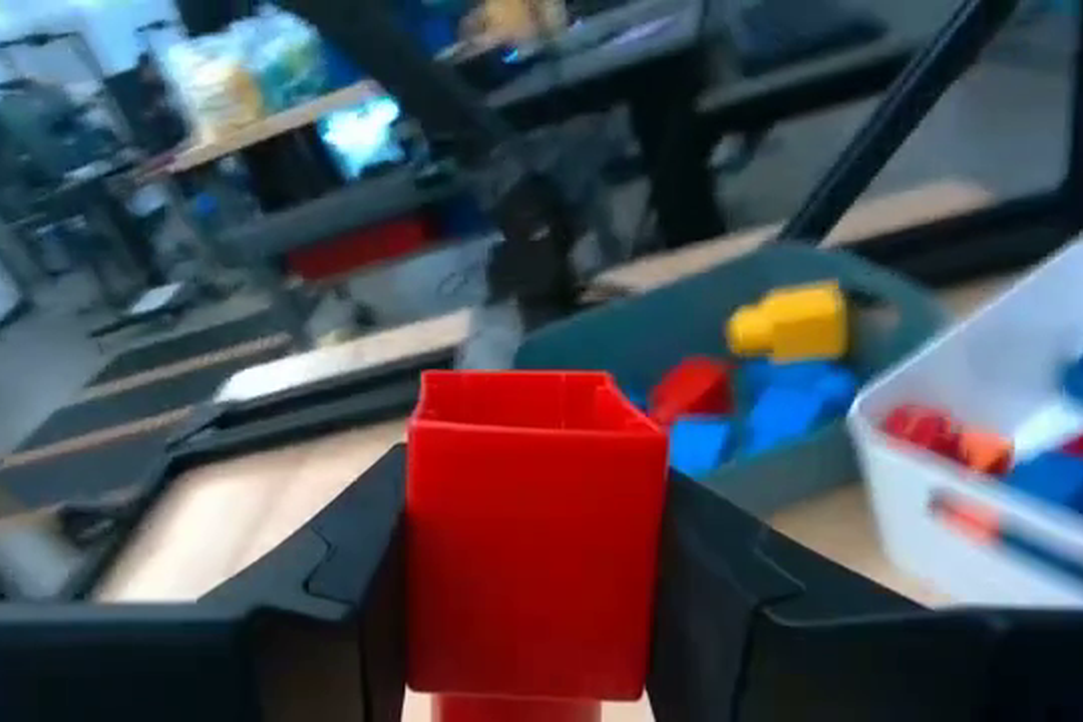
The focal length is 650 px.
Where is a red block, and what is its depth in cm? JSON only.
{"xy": [690, 392], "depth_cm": 38.0}
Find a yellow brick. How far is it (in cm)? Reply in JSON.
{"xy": [789, 329], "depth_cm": 36.8}
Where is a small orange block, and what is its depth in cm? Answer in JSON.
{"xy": [985, 452], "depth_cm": 27.2}
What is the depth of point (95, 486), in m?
2.50
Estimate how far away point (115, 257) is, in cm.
417.2
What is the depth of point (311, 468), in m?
0.53
